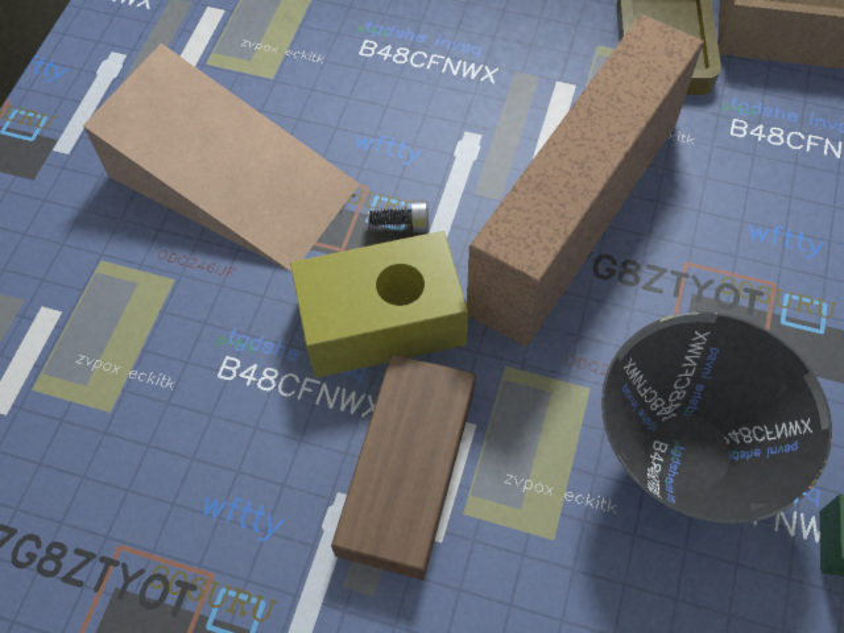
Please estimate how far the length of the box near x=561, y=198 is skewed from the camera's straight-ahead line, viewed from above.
35 degrees.

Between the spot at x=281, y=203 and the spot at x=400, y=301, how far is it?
9.3cm.

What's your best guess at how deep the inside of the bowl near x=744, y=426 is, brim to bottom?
5.2cm.

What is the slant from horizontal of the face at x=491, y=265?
89 degrees.

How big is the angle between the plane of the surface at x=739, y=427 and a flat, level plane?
57 degrees.

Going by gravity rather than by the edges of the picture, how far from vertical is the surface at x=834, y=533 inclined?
1 degree.

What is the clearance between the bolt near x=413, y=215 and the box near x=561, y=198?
4.4cm.

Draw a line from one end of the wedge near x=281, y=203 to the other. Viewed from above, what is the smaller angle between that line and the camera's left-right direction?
31 degrees.

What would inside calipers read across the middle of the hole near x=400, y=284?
2.5cm.

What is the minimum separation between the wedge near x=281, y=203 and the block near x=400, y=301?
1.7cm.

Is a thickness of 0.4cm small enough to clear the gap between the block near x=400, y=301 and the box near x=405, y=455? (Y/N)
Y.

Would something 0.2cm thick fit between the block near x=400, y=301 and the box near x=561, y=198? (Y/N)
Y.

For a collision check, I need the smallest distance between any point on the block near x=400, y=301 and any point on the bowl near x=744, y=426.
7.7cm.

